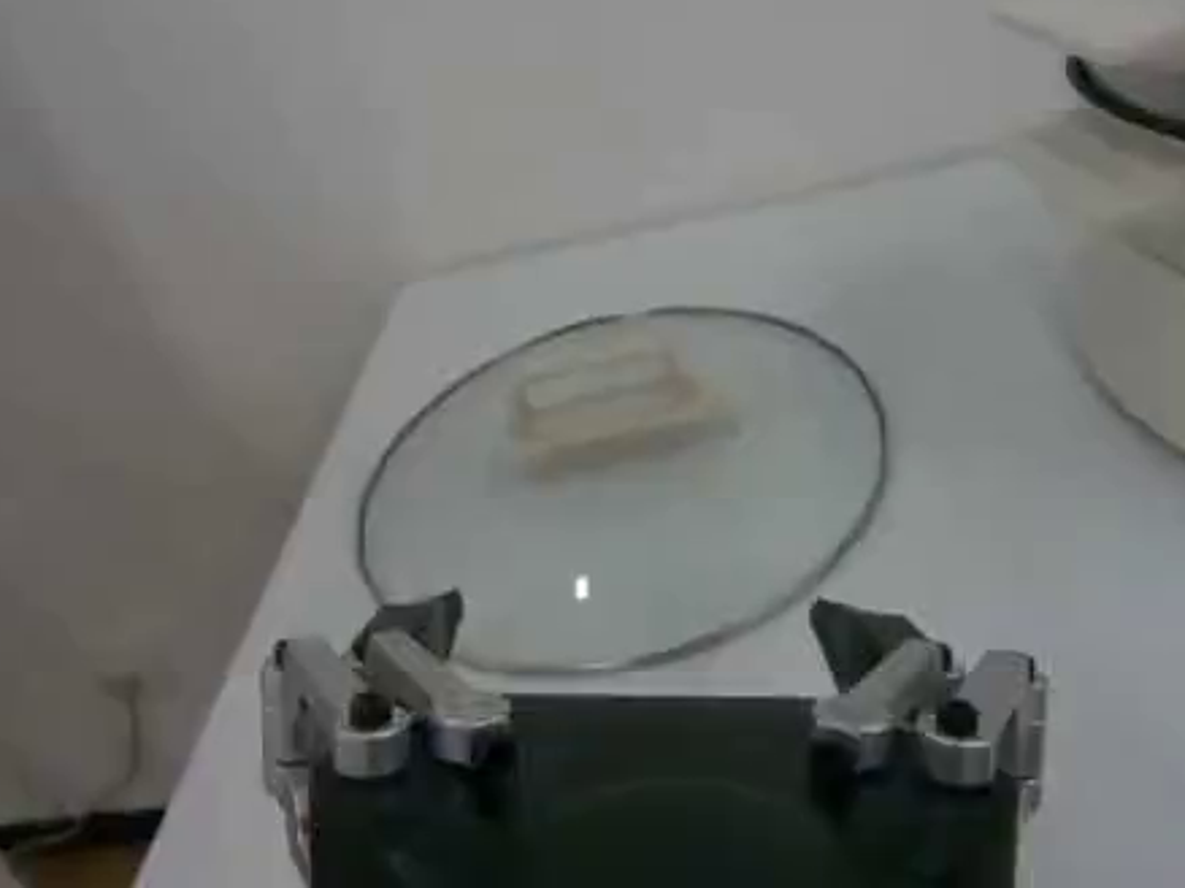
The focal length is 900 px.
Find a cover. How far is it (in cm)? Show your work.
Pixel: (626, 477)
Edges: (358, 528), (884, 456)
Apparent size = sqrt((884 - 358)^2 + (528 - 456)^2) = 531 px
Real size ≈ 27.6 cm
Depth = focal length * real size / apparent size = 900 * 27.6 / 531 = 46.8 cm
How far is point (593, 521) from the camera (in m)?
0.45
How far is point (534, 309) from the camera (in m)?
0.65
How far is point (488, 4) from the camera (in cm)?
62.7
